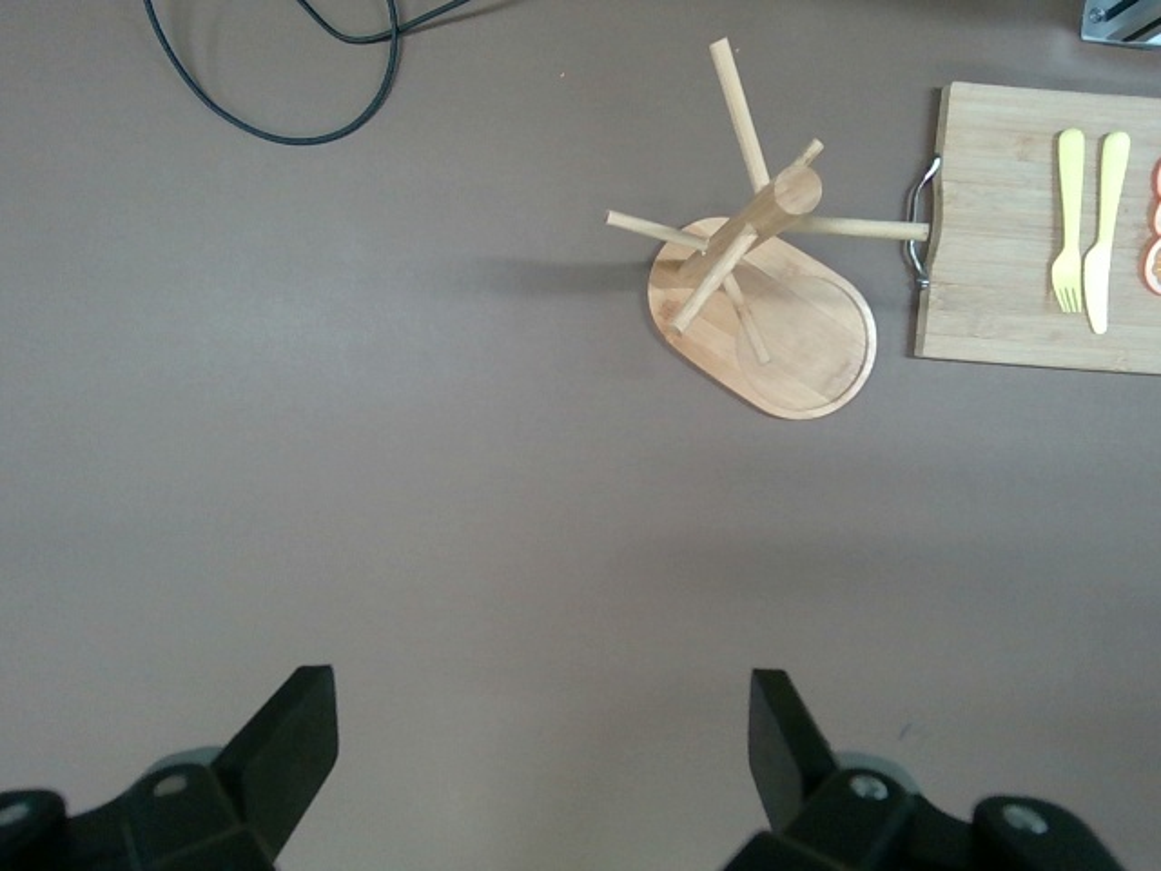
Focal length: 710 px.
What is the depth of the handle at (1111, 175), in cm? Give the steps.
Actual span ≈ 9.3 cm
Edge pixels: (1099, 241), (1119, 132)
Span in pixels = sqrt((1119 - 1099)^2 + (241 - 132)^2) = 111 px
Distance from the camera = focal length * actual span / span in pixels = 710 * 9.3 / 111 = 59.5 cm
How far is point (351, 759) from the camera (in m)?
0.662
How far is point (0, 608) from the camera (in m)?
0.639
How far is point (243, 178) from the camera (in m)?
0.614
